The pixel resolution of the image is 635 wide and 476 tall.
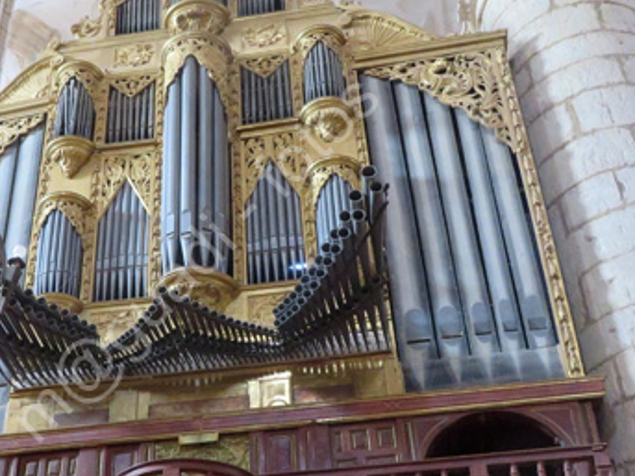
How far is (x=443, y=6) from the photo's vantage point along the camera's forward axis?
52.2ft

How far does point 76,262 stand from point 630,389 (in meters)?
4.00

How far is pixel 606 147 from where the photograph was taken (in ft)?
26.3

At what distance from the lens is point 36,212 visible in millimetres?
8264

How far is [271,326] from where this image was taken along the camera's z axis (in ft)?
23.2

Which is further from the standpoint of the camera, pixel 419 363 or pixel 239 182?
pixel 239 182

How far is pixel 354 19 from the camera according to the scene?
9.63 m

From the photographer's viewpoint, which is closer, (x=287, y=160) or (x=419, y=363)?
(x=419, y=363)

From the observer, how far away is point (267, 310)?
7.42 metres

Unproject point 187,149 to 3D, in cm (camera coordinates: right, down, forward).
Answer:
(-101, -69, 818)

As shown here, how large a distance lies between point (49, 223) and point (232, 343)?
214 centimetres

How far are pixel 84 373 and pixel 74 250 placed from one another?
1.21m

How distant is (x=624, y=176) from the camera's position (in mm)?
7830

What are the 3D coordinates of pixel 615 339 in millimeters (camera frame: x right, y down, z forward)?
(1943, 675, 7173)

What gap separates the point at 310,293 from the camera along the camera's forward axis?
6.50m

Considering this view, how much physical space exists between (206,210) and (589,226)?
2.74 meters

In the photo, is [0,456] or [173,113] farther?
[173,113]

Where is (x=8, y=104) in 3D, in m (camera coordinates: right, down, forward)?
(-2.77, -1.20, 9.24)

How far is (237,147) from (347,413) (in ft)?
8.82

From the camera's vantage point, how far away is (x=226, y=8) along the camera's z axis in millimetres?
9606

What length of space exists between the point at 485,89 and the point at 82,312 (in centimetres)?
362
